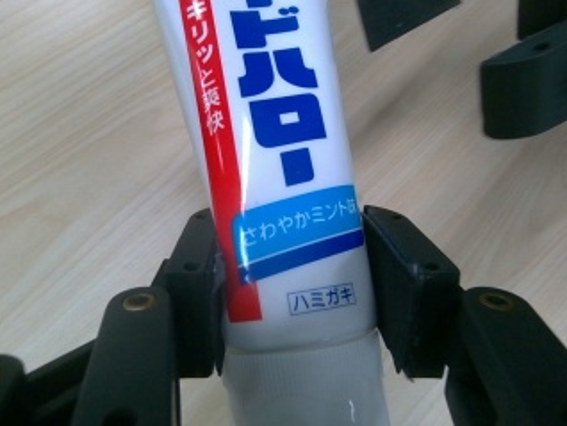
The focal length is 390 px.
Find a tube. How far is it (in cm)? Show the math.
Pixel: (248, 45)
Opposite edges: (214, 220), (354, 197)
Apparent size = sqrt((354 - 214)^2 + (220 - 197)^2) = 142 px
True size: about 3.0 cm
Distance = focal length * true size / apparent size = 390 * 3.0 / 142 = 8.2 cm
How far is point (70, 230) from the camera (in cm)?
18.8
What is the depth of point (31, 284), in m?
0.180
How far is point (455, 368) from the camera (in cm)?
7.2
